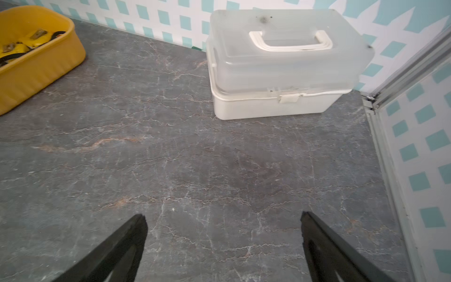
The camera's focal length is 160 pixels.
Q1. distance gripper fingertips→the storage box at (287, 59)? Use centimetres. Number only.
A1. 23

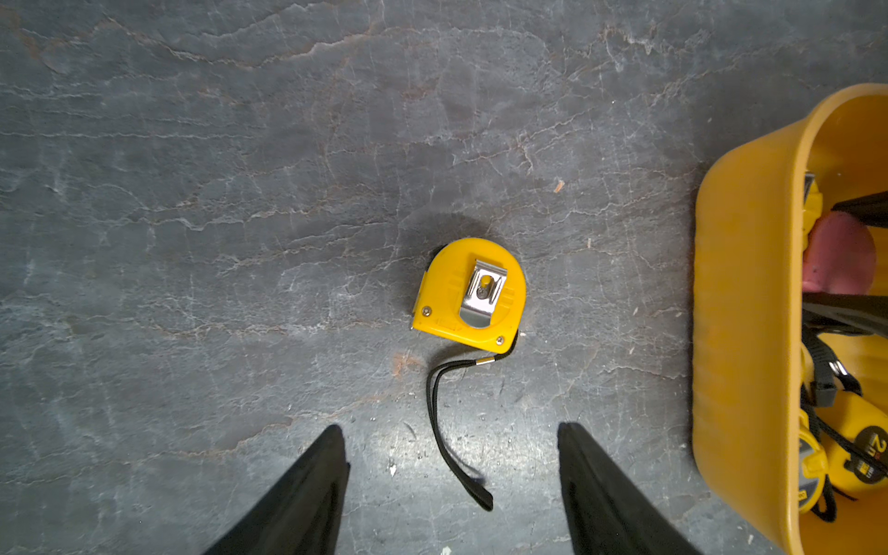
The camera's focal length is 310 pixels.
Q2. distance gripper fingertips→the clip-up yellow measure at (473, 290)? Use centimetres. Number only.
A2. 8

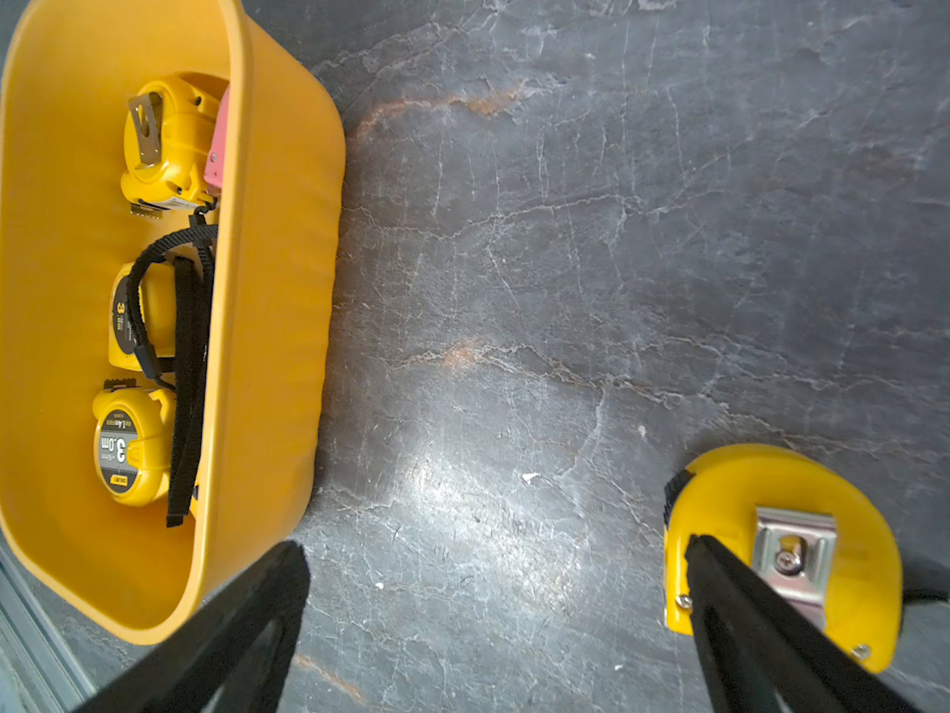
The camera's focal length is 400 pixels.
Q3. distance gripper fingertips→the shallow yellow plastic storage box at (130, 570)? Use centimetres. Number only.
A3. 20

